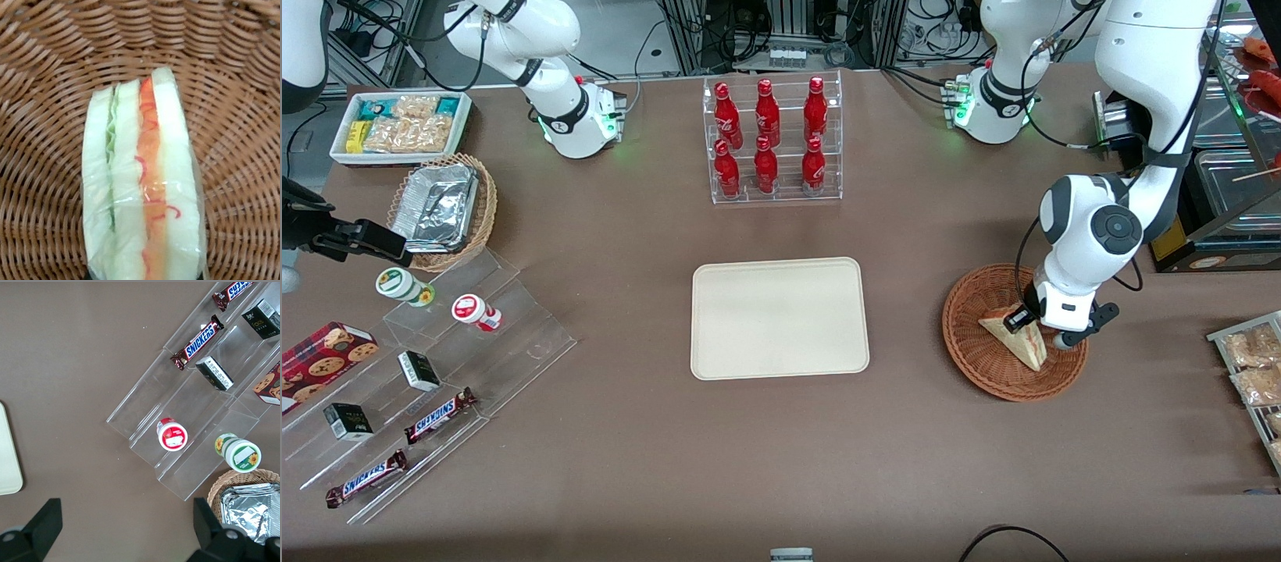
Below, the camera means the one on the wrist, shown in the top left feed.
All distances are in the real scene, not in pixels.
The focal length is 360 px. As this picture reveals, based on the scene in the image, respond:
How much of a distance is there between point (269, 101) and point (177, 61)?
0.061m

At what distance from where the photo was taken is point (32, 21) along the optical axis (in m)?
0.189

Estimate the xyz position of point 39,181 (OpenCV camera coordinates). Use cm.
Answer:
(-6.1, 2.6, 22.6)

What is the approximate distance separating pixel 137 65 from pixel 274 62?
7.9 cm

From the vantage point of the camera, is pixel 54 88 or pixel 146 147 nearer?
pixel 146 147

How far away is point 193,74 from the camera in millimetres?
217

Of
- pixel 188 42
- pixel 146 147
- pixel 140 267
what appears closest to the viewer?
pixel 140 267

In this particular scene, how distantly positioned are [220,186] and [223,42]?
0.278ft

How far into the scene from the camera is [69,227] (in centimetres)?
22.8

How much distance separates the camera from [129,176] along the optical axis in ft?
0.485

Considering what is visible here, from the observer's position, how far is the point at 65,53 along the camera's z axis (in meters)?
0.215

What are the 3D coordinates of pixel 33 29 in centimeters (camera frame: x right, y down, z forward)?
(-5.4, -5.6, 19.4)

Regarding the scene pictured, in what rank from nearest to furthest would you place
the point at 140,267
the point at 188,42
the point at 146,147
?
the point at 140,267 < the point at 146,147 < the point at 188,42

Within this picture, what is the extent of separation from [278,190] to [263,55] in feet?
0.270

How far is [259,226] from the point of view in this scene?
0.215 meters

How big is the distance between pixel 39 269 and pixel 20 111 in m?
0.097

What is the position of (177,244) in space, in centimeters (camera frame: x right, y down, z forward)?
(1.4, 3.9, 13.3)

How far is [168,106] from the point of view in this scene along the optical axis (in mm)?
160

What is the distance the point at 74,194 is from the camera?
0.226m

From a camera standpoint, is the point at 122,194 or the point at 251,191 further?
the point at 251,191

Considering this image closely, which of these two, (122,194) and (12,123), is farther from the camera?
(12,123)

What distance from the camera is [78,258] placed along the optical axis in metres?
0.225

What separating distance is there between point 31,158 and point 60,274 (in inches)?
2.94
